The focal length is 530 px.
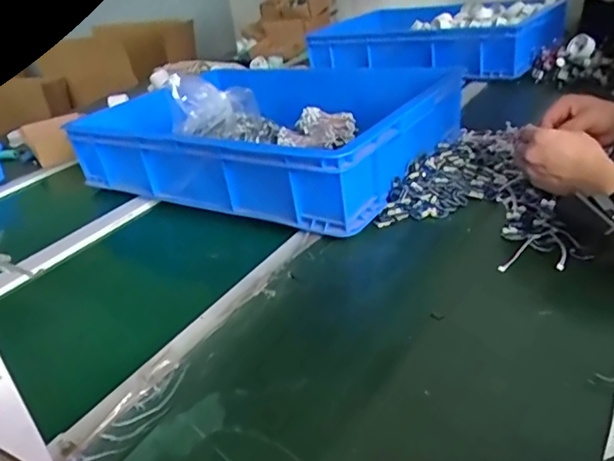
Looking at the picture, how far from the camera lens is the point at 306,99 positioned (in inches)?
62.02

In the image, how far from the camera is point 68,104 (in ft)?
8.36

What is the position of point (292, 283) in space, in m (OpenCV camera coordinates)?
(-0.016, 0.061, 0.612)

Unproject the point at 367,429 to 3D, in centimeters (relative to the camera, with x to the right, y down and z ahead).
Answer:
(4.8, 16.0, 42.5)

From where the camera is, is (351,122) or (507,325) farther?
(351,122)

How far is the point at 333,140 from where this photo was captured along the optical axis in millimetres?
982

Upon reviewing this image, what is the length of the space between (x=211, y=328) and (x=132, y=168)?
1.458ft

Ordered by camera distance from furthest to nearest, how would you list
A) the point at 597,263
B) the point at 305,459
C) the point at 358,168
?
1. the point at 358,168
2. the point at 597,263
3. the point at 305,459

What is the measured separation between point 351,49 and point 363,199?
2.847 feet

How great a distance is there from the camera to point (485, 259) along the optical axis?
625 millimetres

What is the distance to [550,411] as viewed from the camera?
433 mm

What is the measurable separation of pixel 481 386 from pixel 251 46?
1.81 m

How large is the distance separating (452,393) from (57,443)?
33.8 cm

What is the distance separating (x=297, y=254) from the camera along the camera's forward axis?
2.146ft

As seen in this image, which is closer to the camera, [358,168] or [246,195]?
[358,168]

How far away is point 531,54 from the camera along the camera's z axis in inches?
51.63

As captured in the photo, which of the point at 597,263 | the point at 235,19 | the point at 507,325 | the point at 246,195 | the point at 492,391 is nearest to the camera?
the point at 492,391

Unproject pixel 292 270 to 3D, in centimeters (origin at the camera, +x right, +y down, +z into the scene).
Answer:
(-1.8, 4.8, 62.6)

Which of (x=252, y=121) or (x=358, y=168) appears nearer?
(x=358, y=168)

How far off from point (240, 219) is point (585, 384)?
1.672ft

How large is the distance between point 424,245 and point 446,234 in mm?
44

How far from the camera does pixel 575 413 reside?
1.414ft

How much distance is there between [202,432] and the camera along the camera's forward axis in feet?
1.45
